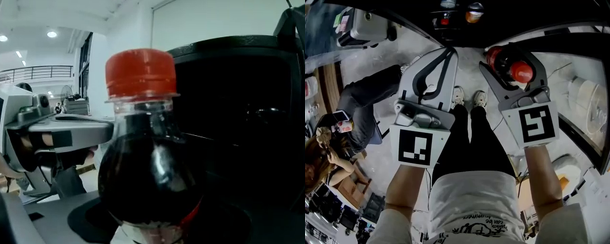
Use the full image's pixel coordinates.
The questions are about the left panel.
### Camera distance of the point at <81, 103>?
1.97 m.

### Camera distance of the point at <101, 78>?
2.03 m.

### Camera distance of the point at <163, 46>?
1.16 m.

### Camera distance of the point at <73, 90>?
5.12 m.

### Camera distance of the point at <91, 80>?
2.46 m.

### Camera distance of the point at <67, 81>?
4.97 m.

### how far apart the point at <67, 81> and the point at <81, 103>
5.04 m.

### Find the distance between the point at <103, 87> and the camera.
1.98 m.

